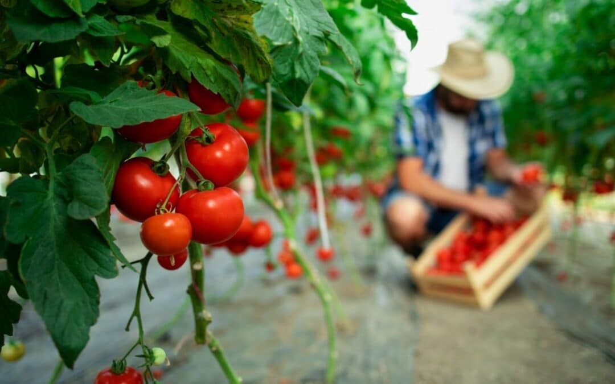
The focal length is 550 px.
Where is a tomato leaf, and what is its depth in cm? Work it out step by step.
Location: (61, 252)
Edge pixels: (52, 178), (72, 367)
Size in the image = √((72 − 52)² + (367 − 178)²) = 190 px
Real size ≈ 20.4 cm
Depth = focal length × real size ÷ size in the image = 550 × 20.4 ÷ 190 = 59.1 cm
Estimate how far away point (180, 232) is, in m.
0.629
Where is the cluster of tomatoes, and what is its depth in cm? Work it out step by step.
Location: (196, 204)
Edge pixels: (159, 263), (218, 95)
Size in the image = √((218 − 159)² + (263 − 95)²) = 178 px
Real size ≈ 21.1 cm
Depth = focal length × real size ÷ size in the image = 550 × 21.1 ÷ 178 = 65.2 cm
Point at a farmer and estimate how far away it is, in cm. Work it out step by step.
Location: (454, 151)
Edge pixels: (415, 256), (482, 46)
Size in the image = √((482 − 415)² + (256 − 46)²) = 220 px
Real size ≈ 87.0 cm
Depth = focal length × real size ÷ size in the image = 550 × 87.0 ÷ 220 = 217.5 cm
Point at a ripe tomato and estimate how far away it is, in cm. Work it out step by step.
Location: (212, 214)
Edge pixels: (177, 206), (242, 220)
Size in the image = √((242 − 177)² + (220 − 206)²) = 66 px
Real size ≈ 7.9 cm
Depth = focal length × real size ÷ size in the image = 550 × 7.9 ÷ 66 = 65.8 cm
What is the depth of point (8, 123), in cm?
64.1
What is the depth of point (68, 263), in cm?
59.9
